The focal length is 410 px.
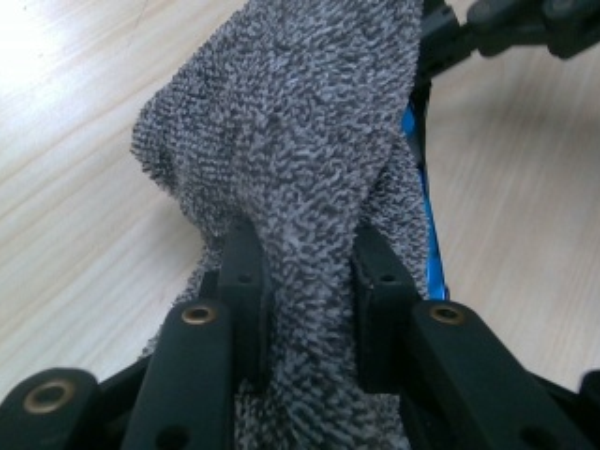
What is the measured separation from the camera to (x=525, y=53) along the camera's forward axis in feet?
0.835

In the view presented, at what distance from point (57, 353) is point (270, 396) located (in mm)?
93

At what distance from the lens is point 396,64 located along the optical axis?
0.286ft

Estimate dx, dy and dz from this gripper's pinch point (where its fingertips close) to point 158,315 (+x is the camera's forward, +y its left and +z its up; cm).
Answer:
(2.8, 5.0, -2.5)

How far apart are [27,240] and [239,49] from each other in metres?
0.112

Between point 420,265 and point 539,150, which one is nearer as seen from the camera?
point 420,265

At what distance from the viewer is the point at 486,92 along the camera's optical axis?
9.10 inches

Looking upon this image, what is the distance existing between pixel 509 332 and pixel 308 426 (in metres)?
0.122

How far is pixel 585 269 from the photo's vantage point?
18.8cm

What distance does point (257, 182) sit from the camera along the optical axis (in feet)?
0.279

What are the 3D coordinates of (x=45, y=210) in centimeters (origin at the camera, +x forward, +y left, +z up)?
(15.2, 10.1, 0.6)

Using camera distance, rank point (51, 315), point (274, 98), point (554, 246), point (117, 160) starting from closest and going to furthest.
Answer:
point (274, 98), point (51, 315), point (117, 160), point (554, 246)

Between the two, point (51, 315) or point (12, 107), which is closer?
point (51, 315)

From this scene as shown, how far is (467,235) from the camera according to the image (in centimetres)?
18.4

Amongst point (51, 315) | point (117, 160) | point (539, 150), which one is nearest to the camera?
point (51, 315)

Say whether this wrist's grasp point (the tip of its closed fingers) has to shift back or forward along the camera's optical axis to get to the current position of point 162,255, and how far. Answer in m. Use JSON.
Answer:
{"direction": "forward", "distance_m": 0.039}

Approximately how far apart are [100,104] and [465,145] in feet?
0.581

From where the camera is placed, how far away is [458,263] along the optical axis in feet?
0.580

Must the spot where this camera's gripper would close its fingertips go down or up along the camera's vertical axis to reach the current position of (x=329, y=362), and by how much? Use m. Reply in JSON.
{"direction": "down", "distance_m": 0.018}

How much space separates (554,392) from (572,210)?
0.167 meters

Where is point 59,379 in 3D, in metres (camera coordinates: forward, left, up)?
(0.056, 0.035, -0.023)

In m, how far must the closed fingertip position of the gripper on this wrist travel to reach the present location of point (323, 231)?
0.034

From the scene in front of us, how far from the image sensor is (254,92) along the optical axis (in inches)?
3.49

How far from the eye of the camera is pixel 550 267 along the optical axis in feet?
0.607

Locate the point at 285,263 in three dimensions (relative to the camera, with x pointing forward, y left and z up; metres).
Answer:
(0.080, 0.003, -0.008)

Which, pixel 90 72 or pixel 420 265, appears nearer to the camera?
pixel 420 265
